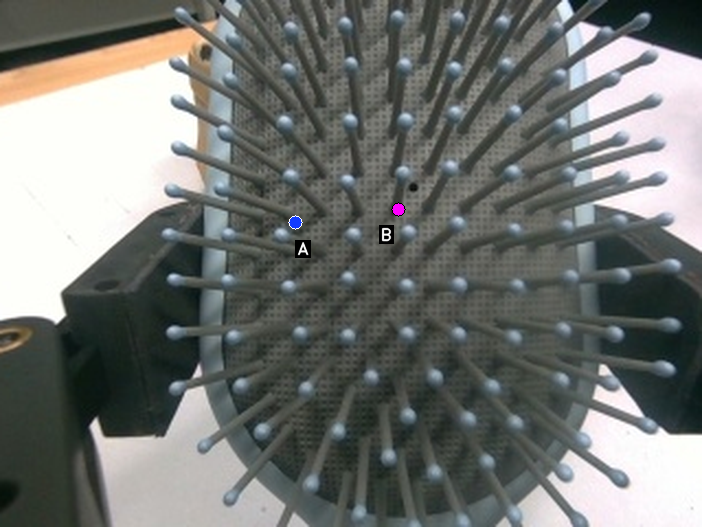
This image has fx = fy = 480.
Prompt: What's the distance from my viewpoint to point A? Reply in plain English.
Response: The distance from the camera to point A comes out to 9.2 centimetres.

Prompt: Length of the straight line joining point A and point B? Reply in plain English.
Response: The actual distance between point A and point B is close to 2.0 centimetres.

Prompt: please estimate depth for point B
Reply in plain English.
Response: In camera coordinates, point B has a depth of 8.8 centimetres.

